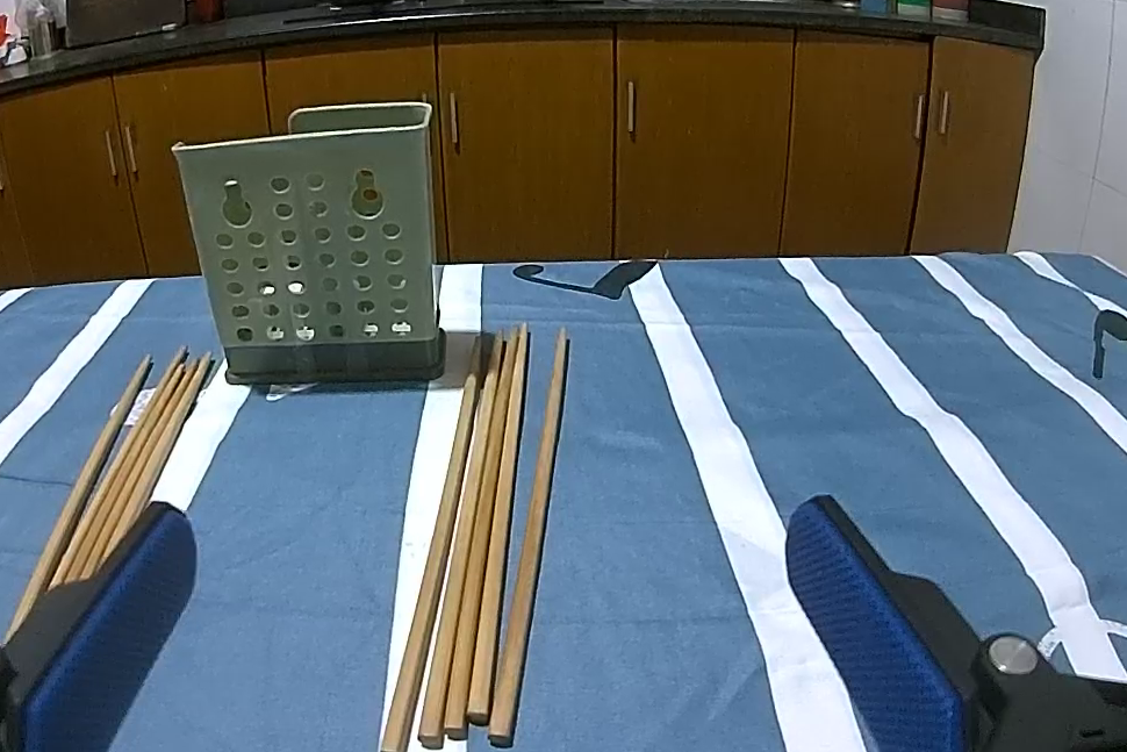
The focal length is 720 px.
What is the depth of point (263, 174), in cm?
34.1
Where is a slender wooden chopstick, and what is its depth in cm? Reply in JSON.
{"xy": [501, 724], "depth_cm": 20.0}
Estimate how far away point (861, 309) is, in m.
0.459
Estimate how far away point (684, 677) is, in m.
0.215
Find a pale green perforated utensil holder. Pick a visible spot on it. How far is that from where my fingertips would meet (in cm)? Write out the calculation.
Where the fingertips would meet: pixel (499, 506), depth ≈ 12.9 cm
Pale green perforated utensil holder: pixel (314, 227), depth ≈ 35.8 cm
Forward = object depth - fingertip depth = 35.8 - 12.9 = 22.9 cm
Right of the fingertips ≈ -9.3 cm
Down from the fingertips ≈ -7.9 cm
Total distance = √(forward² + right² + down²) = √(22.9² + (-9.3)² + (-7.9)²) = 25.9 cm
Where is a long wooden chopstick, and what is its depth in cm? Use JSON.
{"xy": [430, 735], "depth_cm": 19.7}
